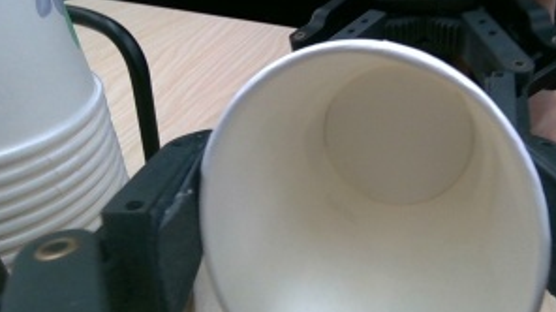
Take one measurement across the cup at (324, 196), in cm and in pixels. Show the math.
Actual size: about 6.0 cm
Opposite edges: (201, 198), (541, 195)
Size in the image = sqrt((541 - 201)^2 + (198 - 195)^2) = 340 px
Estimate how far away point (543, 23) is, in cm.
16.4
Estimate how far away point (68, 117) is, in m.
0.12
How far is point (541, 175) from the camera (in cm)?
7.6
